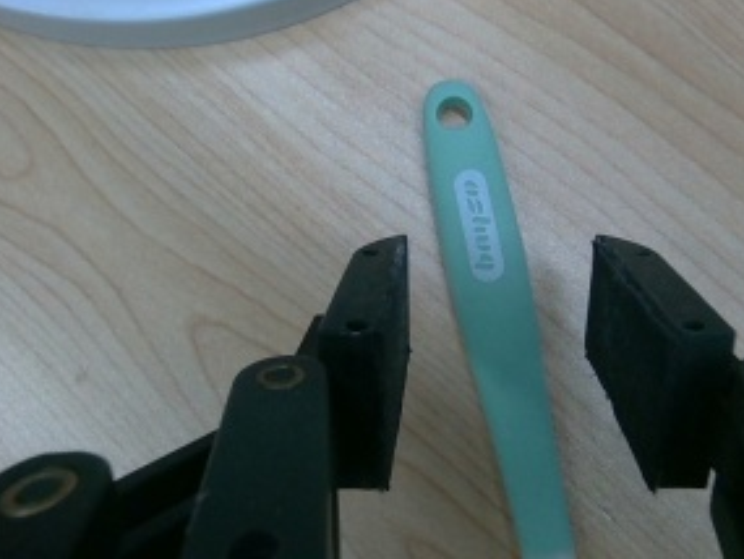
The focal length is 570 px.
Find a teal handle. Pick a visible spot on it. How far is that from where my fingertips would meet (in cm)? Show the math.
Where the fingertips would meet: pixel (498, 278), depth: about 11.2 cm
Teal handle: pixel (492, 286), depth: about 12.3 cm
Forward = object depth - fingertip depth = 12.3 - 11.2 = 1.1 cm
Right of the fingertips: about 0.0 cm
Down from the fingertips: about 0.2 cm
Distance = sqrt(forward^2 + right^2 + down^2) = sqrt(1.1^2 + 0.0^2 + 0.2^2) = 1.1 cm
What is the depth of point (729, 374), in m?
0.070
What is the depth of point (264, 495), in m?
0.052
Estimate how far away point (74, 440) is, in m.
0.122
